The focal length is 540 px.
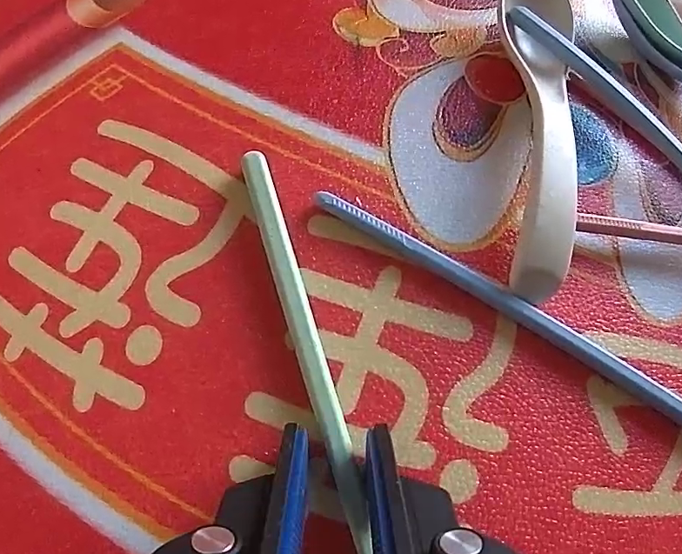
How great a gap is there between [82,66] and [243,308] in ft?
0.408

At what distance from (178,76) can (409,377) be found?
5.20 inches

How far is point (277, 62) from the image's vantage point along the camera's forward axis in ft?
0.603

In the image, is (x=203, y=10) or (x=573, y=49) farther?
(x=203, y=10)

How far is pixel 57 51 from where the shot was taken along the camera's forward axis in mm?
186

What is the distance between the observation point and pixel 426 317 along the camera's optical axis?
0.144 m

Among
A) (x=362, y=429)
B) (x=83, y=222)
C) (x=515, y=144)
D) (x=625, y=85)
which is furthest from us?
(x=625, y=85)

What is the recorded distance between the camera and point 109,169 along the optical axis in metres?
0.161

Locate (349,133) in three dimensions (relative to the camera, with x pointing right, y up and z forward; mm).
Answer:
(3, 47, 170)

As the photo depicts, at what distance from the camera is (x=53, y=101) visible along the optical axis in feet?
0.570

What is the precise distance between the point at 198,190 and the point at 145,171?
2.0cm

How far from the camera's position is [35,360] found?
13.3 centimetres

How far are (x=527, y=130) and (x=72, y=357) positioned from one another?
163 mm

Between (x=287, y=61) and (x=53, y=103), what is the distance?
0.089m

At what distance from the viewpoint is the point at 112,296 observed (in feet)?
0.466

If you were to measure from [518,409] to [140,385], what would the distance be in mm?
100

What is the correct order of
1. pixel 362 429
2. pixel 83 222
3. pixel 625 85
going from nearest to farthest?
pixel 362 429 < pixel 83 222 < pixel 625 85

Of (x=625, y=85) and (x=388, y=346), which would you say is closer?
(x=388, y=346)

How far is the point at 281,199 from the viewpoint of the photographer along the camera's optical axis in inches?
6.22

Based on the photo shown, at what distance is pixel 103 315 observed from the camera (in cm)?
14.0

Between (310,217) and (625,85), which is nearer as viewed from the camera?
(310,217)

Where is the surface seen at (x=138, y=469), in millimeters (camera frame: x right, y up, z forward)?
(-51, -48, 123)

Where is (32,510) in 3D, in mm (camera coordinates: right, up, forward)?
(-82, -61, 115)
